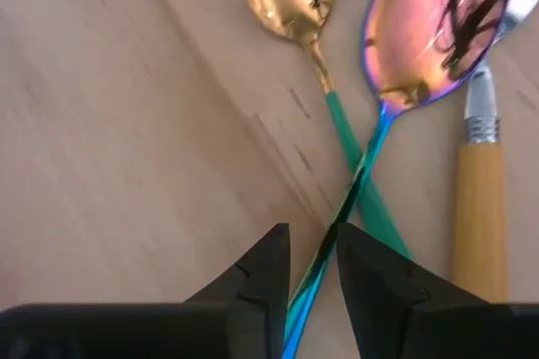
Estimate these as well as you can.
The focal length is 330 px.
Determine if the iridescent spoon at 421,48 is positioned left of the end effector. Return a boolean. False
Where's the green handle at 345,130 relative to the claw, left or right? Right.
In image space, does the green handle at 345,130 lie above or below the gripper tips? Above.
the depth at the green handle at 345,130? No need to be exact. 0.12 m.
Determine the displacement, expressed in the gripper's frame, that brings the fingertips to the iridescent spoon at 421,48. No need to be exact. Right: 0.04 m, up: 0.06 m, forward: 0.03 m.
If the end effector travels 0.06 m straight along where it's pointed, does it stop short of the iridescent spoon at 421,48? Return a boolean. False
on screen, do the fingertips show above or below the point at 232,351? Above.
